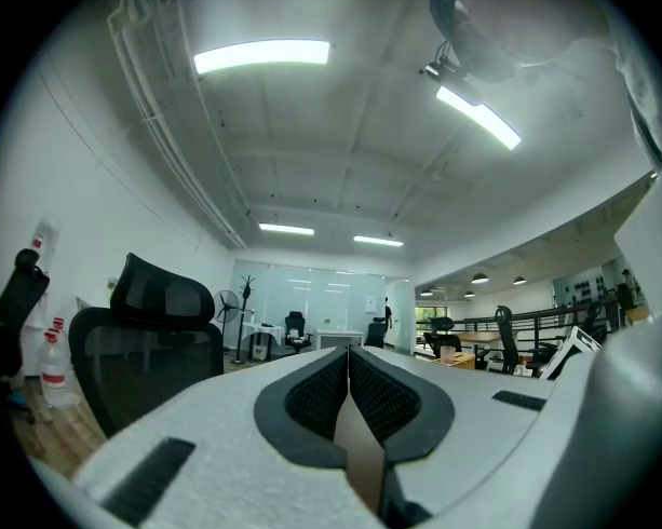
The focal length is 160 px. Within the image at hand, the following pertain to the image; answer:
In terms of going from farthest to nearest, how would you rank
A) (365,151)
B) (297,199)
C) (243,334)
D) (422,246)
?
(422,246) → (297,199) → (243,334) → (365,151)

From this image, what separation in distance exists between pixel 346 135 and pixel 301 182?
142.0 cm

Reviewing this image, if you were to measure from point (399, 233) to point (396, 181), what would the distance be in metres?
1.871

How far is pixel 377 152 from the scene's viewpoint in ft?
8.123

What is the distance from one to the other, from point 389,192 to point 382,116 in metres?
1.713

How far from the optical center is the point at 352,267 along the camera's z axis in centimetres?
456.1

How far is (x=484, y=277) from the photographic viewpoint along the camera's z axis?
343.3cm

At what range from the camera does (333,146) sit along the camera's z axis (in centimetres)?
247.1

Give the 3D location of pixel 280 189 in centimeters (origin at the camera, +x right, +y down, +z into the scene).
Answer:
(-119.0, -173.7, 353.7)

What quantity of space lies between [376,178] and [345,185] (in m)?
0.673

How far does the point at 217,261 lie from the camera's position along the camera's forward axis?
3.666 m

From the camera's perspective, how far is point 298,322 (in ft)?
12.400

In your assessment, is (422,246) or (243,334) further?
(422,246)

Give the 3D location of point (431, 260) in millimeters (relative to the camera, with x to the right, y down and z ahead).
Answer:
(2796, -110, 4081)

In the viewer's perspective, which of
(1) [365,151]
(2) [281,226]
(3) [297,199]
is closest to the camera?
(1) [365,151]

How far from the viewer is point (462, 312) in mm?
4388

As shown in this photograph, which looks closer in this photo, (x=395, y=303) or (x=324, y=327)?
(x=324, y=327)

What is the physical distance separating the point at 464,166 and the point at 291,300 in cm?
483.9

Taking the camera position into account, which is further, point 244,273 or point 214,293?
point 244,273

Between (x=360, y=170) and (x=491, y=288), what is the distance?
194.65 inches

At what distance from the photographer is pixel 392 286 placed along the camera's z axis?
499.0 cm

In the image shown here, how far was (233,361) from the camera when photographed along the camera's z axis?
8.379ft

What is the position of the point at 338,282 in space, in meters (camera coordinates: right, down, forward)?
(0.202, 0.480, 4.356)
